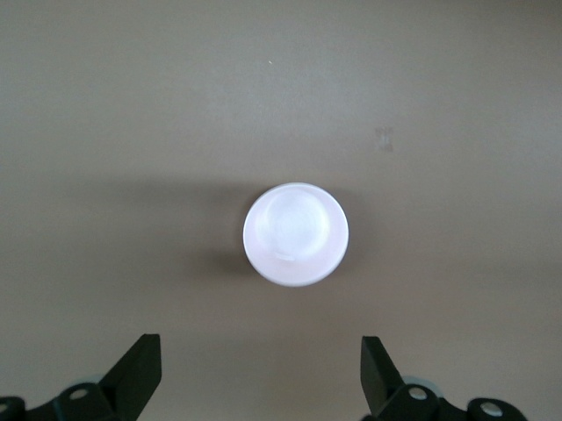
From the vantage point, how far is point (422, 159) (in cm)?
42.1

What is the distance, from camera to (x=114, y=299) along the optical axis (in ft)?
1.422

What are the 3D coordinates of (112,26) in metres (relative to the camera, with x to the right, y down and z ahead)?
(-0.183, -0.201, 0.361)

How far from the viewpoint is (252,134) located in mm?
399

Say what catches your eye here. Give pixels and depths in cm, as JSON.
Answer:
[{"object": "bowl", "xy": [296, 233], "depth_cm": 42.7}]

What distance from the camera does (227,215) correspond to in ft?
1.378

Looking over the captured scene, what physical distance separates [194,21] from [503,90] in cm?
37.0

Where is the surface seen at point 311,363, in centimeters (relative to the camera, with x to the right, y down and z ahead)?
(3.9, 20.9, 47.4)

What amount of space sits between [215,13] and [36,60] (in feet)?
0.653

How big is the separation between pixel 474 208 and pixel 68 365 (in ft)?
1.891

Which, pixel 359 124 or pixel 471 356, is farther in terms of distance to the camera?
pixel 471 356

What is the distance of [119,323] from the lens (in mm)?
441

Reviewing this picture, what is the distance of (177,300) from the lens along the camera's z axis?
44.0cm

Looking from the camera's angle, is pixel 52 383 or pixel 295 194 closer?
pixel 295 194

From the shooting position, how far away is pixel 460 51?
39.3cm

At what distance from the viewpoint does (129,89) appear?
377mm

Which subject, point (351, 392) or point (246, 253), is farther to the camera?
point (351, 392)

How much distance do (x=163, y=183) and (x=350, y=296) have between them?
11.06 inches
